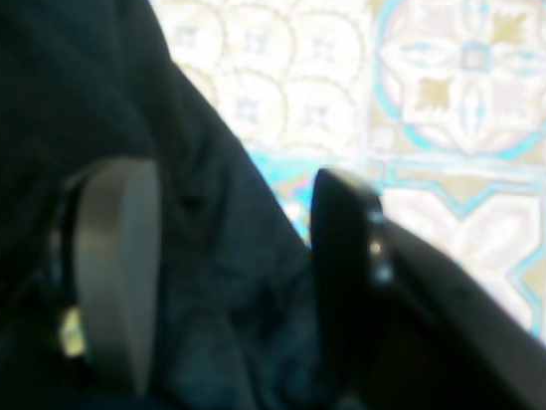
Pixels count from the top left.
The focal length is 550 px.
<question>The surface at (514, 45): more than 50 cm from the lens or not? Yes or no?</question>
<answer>No</answer>
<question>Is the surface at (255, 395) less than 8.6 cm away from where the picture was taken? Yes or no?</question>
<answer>No</answer>
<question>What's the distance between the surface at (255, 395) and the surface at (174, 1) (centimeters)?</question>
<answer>That's roughly 15.7 cm.</answer>
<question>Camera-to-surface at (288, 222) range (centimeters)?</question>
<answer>21.5 cm.</answer>
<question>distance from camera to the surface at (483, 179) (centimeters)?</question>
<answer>It's about 23.0 cm away.</answer>
